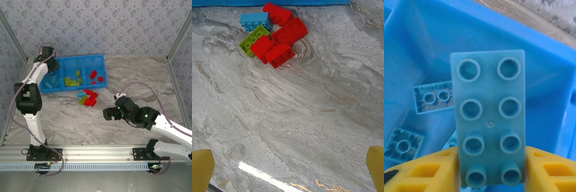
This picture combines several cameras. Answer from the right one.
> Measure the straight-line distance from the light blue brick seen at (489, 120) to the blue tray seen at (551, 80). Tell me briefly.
My estimate is 0.094 metres.
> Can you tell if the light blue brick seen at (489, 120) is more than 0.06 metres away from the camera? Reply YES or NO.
YES
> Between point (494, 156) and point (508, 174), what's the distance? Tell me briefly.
Roughly 0.012 metres in a straight line.
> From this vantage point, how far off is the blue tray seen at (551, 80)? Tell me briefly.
Around 0.139 metres.
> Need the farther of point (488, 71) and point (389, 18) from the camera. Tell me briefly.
Point (389, 18) is the farther one.
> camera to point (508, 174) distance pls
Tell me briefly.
It's 0.076 metres away.
